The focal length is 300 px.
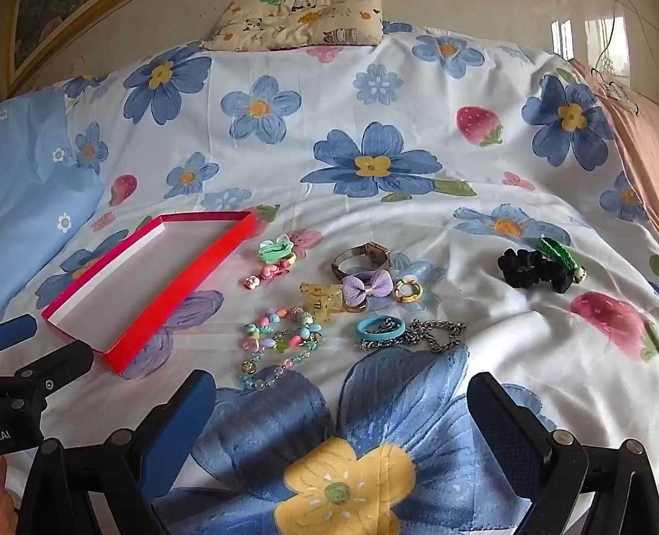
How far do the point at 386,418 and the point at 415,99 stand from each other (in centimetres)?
67.1

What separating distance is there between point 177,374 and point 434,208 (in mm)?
408

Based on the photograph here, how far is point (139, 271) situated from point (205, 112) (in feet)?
1.428

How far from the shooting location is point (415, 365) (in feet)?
0.686

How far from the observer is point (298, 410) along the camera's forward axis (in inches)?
6.85

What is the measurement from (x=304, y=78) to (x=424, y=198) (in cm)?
40.3

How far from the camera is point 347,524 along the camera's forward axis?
11.8cm

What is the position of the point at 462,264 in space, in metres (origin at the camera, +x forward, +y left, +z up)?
(0.312, -0.146, 0.005)

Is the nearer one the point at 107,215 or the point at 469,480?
the point at 469,480

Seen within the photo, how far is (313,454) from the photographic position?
13.7 centimetres

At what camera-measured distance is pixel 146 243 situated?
458mm

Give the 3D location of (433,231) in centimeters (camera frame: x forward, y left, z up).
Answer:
(36.3, -13.0, 4.5)

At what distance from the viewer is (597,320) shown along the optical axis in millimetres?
202

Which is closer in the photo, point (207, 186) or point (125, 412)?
point (125, 412)

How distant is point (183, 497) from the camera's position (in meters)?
0.128

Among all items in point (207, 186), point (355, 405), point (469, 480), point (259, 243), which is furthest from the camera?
point (207, 186)

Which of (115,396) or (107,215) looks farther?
(107,215)

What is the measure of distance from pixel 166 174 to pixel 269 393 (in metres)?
0.682

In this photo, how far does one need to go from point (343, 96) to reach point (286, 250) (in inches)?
17.43

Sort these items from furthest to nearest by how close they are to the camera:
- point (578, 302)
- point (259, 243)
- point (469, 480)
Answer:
point (259, 243) > point (578, 302) > point (469, 480)

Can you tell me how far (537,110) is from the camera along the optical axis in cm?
53.6

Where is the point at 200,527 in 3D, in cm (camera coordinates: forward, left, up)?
(10.8, 7.3, -14.0)

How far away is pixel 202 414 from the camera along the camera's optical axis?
3.61 inches
